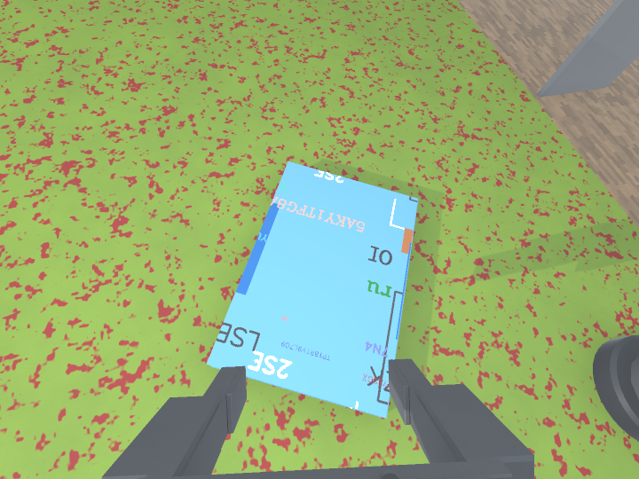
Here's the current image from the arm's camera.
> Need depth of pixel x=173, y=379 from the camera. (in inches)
9.9 in
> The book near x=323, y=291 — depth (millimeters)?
275 mm
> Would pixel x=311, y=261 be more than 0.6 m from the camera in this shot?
No
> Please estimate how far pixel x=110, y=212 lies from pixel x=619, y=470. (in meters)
0.486 m
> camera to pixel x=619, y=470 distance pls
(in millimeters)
258 mm
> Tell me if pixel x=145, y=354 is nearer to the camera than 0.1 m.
No
